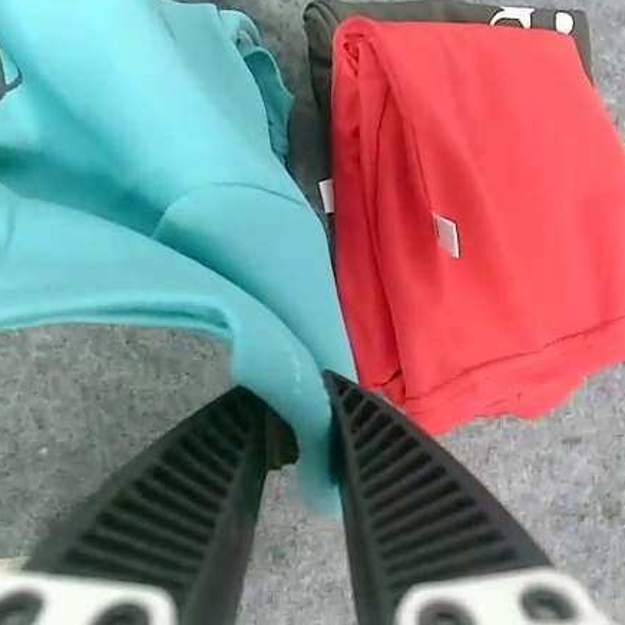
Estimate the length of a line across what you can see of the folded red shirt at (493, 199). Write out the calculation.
True size ≈ 19.9 cm
Endpoints: (453, 1), (537, 417)
Size in pixels = sqrt((537 - 453)^2 + (417 - 1)^2) = 424 px
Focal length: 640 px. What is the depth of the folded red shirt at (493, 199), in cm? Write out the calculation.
Depth = focal length * true size / size in pixels = 640 * 19.9 / 424 = 30.0 cm
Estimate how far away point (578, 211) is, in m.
0.29
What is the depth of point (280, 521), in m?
0.30
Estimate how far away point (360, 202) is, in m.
0.26
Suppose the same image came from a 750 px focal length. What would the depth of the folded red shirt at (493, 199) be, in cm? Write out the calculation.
Depth = focal length * true size / size in pixels = 750 * 19.9 / 424 = 35.2 cm
